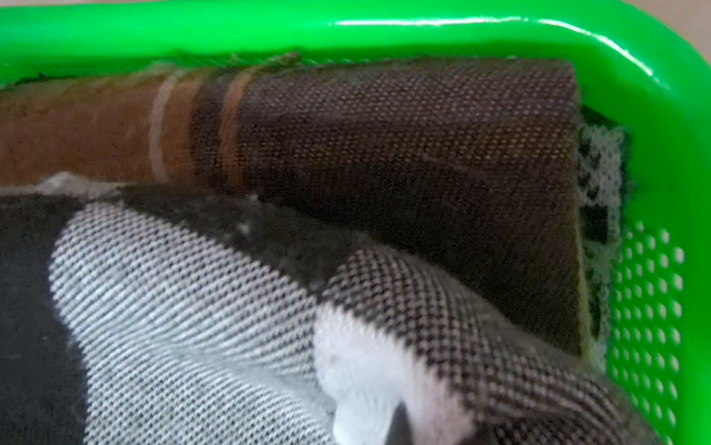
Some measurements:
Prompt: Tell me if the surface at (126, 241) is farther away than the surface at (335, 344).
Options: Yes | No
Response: Yes

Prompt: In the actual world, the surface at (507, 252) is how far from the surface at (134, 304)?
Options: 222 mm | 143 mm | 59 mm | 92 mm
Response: 92 mm

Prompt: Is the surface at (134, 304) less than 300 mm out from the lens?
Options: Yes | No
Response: Yes

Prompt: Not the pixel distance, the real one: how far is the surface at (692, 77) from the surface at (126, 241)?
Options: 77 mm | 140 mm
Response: 140 mm

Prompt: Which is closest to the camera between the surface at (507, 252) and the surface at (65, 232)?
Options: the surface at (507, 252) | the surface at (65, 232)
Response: the surface at (65, 232)

